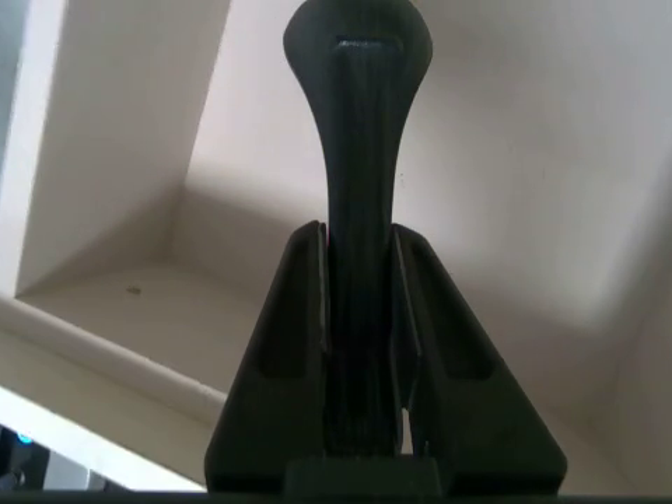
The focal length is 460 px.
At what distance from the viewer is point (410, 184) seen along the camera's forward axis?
0.33m

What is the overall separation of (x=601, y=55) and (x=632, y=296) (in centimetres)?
15.3

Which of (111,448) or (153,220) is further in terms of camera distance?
(153,220)

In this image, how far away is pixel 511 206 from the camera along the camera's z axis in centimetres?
31.5

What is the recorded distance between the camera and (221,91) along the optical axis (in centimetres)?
33.9

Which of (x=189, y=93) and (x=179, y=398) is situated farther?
(x=189, y=93)

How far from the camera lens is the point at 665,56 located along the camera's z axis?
0.28 meters

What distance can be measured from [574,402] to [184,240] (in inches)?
12.58

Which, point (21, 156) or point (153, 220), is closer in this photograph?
point (21, 156)

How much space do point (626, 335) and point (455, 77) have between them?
0.20 m

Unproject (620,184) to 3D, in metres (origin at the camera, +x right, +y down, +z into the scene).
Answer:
(0.183, -0.044, 0.298)

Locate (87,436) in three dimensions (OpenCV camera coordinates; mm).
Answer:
(-108, 80, 194)

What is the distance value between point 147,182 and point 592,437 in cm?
34.5

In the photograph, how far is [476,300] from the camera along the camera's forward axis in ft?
1.09

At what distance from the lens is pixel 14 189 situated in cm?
22.4

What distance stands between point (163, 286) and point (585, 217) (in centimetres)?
29.5

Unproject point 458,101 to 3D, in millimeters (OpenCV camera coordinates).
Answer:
(82, -101, 308)

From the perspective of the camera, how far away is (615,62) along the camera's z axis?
285 millimetres

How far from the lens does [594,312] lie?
31.5cm

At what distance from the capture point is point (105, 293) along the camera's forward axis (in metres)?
0.29

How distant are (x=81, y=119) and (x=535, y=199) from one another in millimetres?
281
